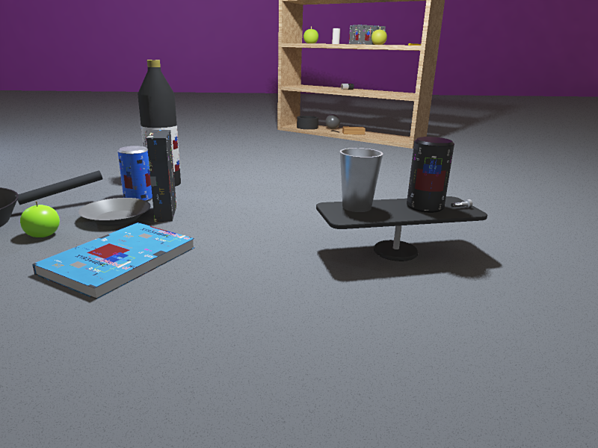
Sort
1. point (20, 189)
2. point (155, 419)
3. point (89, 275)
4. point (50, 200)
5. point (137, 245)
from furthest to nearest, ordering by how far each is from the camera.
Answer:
point (20, 189)
point (50, 200)
point (137, 245)
point (89, 275)
point (155, 419)

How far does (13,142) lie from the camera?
63.07 inches

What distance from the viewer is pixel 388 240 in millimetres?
838

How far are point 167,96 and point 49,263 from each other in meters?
0.540

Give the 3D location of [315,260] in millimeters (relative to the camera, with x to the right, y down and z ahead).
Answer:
(28, 64, 769)

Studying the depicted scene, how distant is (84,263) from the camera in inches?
27.13

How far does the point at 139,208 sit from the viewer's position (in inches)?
37.69

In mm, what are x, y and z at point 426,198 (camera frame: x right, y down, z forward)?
(219, -43, 754)

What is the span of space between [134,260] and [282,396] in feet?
1.208

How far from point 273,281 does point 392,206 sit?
26.2cm

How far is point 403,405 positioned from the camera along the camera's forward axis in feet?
1.494

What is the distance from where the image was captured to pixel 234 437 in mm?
412

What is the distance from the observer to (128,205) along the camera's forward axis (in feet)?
3.188

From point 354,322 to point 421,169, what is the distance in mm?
300

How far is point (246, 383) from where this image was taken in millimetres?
479

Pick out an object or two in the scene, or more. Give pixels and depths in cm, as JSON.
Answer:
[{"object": "book", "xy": [113, 259], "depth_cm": 70.6}, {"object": "box", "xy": [161, 175], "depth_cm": 88.2}, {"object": "plate", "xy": [114, 210], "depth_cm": 95.9}, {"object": "can", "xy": [134, 172], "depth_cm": 99.6}]

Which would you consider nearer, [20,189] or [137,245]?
[137,245]

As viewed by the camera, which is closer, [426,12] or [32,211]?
[32,211]
